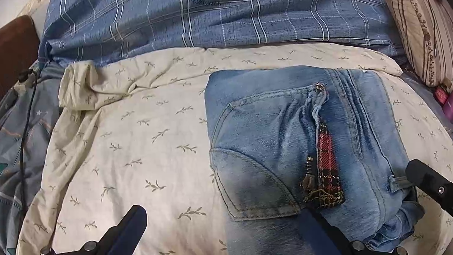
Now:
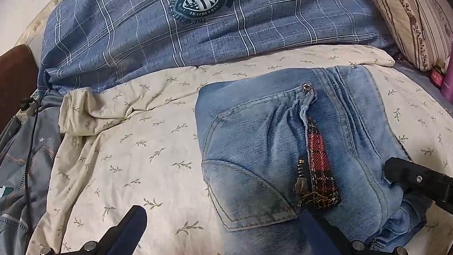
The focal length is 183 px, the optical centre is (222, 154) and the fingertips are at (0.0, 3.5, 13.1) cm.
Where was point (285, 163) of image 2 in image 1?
[294, 159]
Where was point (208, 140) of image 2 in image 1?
[219, 127]
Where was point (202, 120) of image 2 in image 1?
[213, 106]
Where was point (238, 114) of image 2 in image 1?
[251, 105]
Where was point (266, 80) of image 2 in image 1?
[280, 75]
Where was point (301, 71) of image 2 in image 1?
[314, 70]
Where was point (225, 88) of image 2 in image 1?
[238, 77]
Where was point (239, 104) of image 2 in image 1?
[252, 95]
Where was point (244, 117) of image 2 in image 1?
[257, 108]
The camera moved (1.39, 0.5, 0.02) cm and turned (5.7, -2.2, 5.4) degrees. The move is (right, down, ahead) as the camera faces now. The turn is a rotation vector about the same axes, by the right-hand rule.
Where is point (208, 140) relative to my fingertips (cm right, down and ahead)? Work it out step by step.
Same point in image 1: (219, 127)
Lens distortion: small
With the camera's turn undone = (219, 127) rotated by (-5.7, 2.2, -5.4) degrees = (224, 145)
Disparity in x = 224 - 208 = 16 px
Pixels from centre = 224 - 222 = 2 px
Depth = (focal length × move right - pixels from centre × move ahead) / disparity = (183 × 1.39 - 2 × 0.02) / 16 = (254.37 - 0.04) / 16 = 254.33 / 16 = 15.9 cm
Right of the camera = (x - centre x) × depth / focal length = (208 - 222) × 15.9 / 183 = -1.2 cm
Down from the camera = (y - centre y) × depth / focal length = (140 - 154) × 15.9 / 183 = -1.2 cm
Offset = (right, down, depth) - fingertips = (-1.2, -1.2, 15.9) - (0.0, 3.5, 13.1) = (-1.2, -4.7, 2.8) cm
Between the fingers? no
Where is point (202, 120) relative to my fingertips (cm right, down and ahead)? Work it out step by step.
Same point in image 1: (213, 106)
Lens distortion: small
With the camera's turn undone = (213, 106) rotated by (-5.7, 2.2, -5.4) degrees = (217, 126)
Disparity in x = 217 - 202 = 15 px
Pixels from centre = 217 - 222 = -5 px
Depth = (focal length × move right - pixels from centre × move ahead) / disparity = (183 × 1.39 - (-5) × 0.02) / 15 = (254.37 - (-0.1)) / 15 = 254.47 / 15 = 17.0 cm
Right of the camera = (x - centre x) × depth / focal length = (202 - 222) × 17.0 / 183 = -1.9 cm
Down from the camera = (y - centre y) × depth / focal length = (120 - 154) × 17.0 / 183 = -3.2 cm
Offset = (right, down, depth) - fingertips = (-1.9, -3.2, 17.0) - (0.0, 3.5, 13.1) = (-1.9, -6.7, 3.9) cm
Between the fingers? no
